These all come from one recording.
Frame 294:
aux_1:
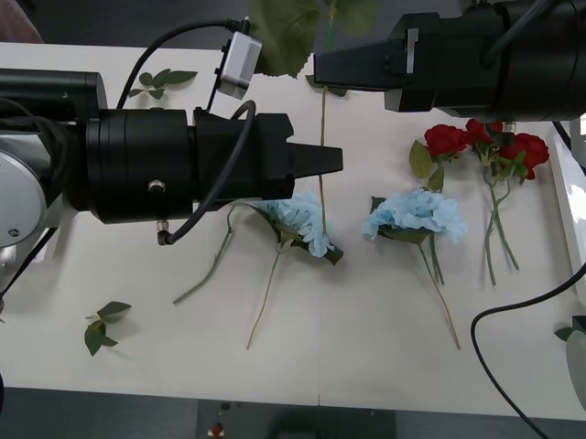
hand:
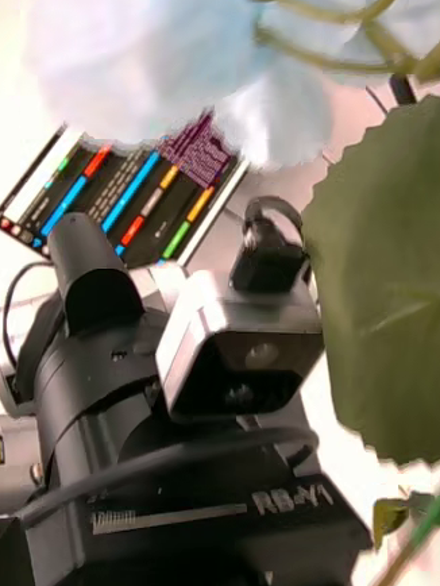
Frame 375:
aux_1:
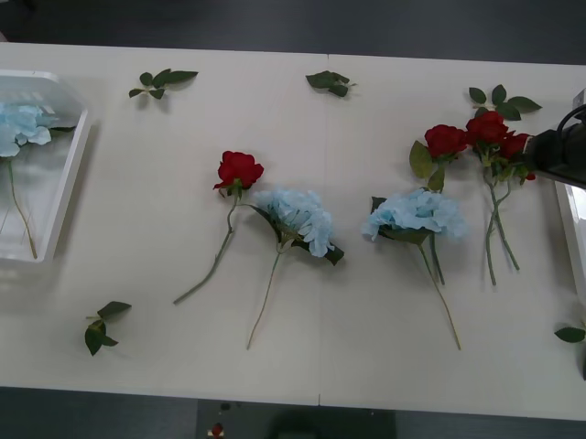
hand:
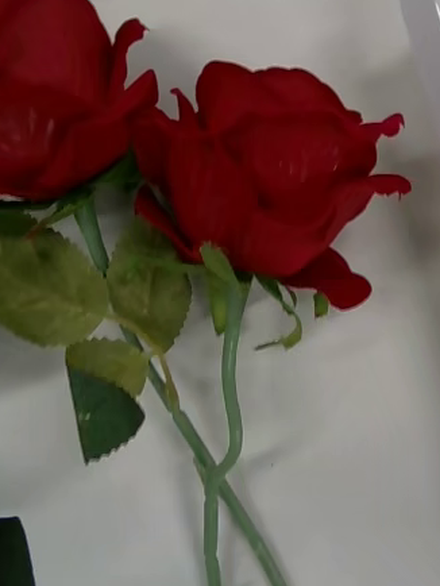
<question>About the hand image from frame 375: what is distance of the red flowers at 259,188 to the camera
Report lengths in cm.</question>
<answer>Approx. 14.2 centimeters</answer>
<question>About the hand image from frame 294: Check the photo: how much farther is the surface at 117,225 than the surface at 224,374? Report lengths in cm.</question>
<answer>Approx. 175.0 centimeters</answer>
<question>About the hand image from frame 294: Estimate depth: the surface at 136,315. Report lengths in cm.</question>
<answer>Approx. 26.3 centimeters</answer>
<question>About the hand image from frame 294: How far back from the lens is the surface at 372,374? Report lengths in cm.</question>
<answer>Approx. 12.4 centimeters</answer>
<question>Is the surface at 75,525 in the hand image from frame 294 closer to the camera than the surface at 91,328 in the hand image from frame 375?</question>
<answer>Yes</answer>
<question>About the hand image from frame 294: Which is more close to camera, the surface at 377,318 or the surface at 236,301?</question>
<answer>The surface at 377,318</answer>
